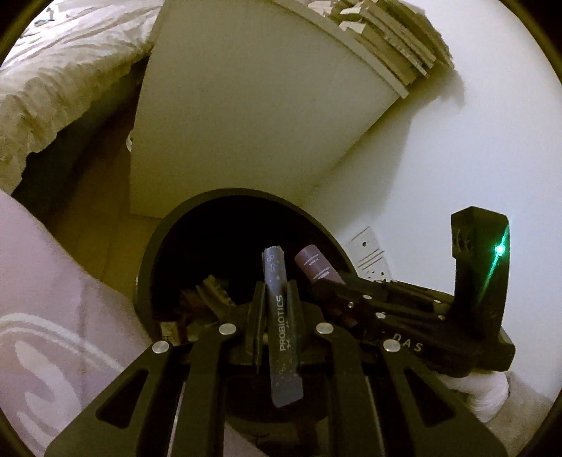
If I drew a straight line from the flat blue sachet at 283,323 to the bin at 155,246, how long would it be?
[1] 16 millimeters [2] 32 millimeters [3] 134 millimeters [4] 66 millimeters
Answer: 3
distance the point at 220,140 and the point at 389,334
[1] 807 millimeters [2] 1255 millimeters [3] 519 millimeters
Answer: 3
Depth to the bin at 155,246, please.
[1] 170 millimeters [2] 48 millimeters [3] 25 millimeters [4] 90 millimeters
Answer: 1
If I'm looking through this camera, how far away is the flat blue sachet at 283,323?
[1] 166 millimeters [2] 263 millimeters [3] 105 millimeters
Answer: 3
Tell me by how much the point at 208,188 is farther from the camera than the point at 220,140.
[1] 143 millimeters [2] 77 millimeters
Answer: 1
